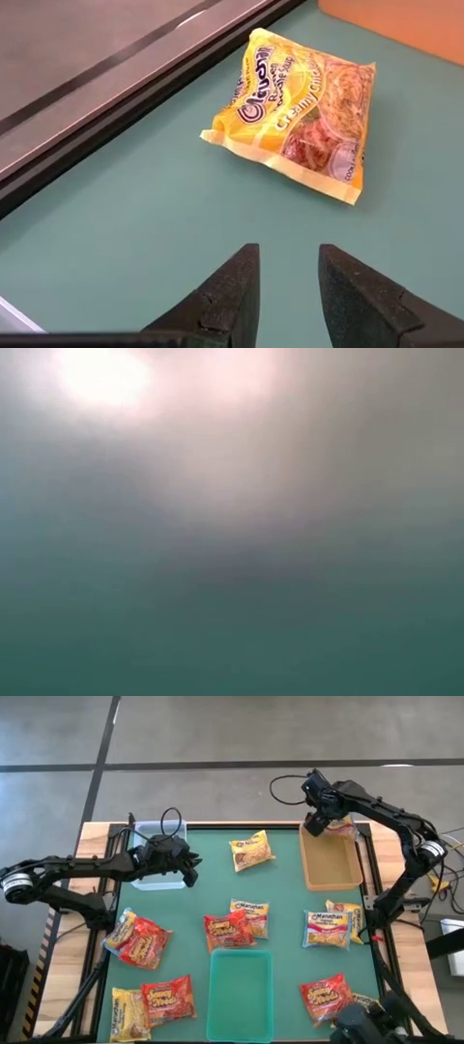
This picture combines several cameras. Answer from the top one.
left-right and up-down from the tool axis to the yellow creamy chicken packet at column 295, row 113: 1.6 centimeters right, then 2.3 centimeters up.
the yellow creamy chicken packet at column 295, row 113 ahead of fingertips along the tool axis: 16.9 centimeters.
